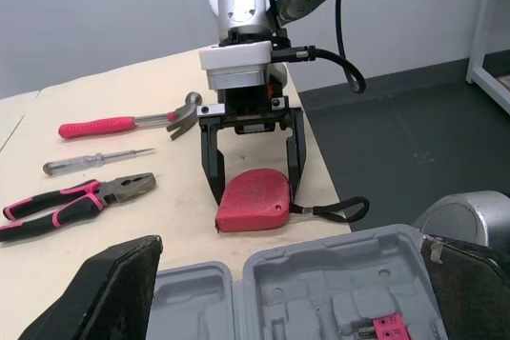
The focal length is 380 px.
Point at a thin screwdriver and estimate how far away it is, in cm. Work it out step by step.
Position in the image: (79, 163)
Edge pixels: (43, 170), (154, 150)
Size in pixels = √((154 - 43)² + (170 - 150)²) = 113 px
Actual size ≈ 12.6 cm
Depth = focal length · actual size / size in pixels = 380 · 12.6 / 113 = 42.4 cm
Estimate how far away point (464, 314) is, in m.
0.08
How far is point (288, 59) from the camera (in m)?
0.27
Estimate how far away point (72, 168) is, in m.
0.41
